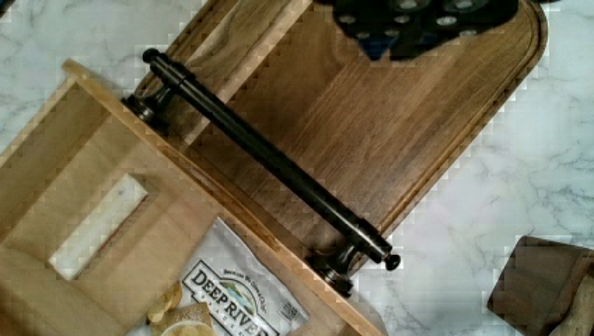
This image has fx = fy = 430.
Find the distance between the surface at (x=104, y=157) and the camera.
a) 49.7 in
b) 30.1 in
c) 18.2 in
c) 18.2 in
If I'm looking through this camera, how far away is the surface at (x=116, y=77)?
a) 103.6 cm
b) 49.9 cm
b) 49.9 cm
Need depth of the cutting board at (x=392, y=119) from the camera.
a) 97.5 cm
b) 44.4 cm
b) 44.4 cm
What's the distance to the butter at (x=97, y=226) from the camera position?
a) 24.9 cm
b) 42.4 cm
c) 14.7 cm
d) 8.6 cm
b) 42.4 cm
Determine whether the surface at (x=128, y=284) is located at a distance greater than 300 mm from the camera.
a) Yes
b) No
a) Yes
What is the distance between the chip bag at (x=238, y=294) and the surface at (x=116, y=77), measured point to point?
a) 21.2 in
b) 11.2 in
b) 11.2 in
